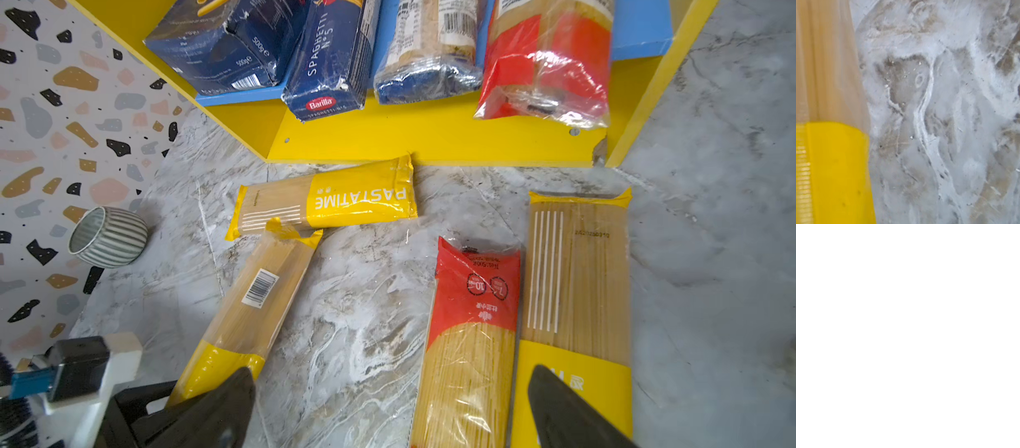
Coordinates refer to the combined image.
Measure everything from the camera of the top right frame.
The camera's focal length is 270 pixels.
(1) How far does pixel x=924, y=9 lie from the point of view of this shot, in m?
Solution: 0.198 m
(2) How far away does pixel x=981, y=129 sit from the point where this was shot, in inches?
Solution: 7.4 in
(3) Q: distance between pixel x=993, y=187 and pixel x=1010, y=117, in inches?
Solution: 1.7 in
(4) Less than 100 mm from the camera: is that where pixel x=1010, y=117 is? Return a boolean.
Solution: false
